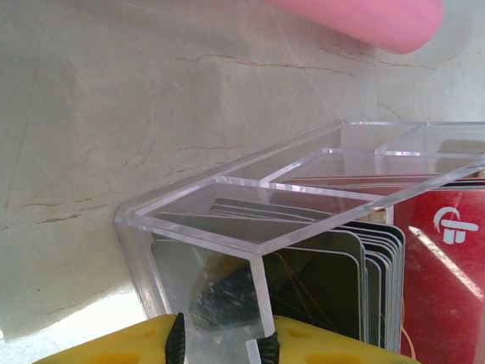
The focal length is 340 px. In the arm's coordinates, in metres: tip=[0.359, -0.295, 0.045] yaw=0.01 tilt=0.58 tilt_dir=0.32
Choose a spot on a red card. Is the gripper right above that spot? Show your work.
Red card: pixel (447, 225)
Going straight down, the gripper lands at: (221, 332)
Gap right in the picture ~ 0.046 m
Gap up in the picture ~ 0.032 m
Picture right, in the arm's axes = (cos(yaw), sin(yaw)) = (cos(0.01), sin(0.01)) = (1.000, 0.010)
Picture up, in the arm's axes = (-sin(yaw), cos(yaw)) = (-0.010, 1.000)
Move = gap right * picture right + gap up * picture up = 0.046 * (1.000, 0.010) + 0.032 * (-0.010, 1.000) = (0.046, 0.032) m
Target = tip + move = (0.359, -0.295) + (0.046, 0.032) = (0.405, -0.263) m
Length of the move = sqrt(0.046**2 + 0.032**2) = 0.056 m
Lined up (within 0.02 m)? 0.056 >= 0.02, so no
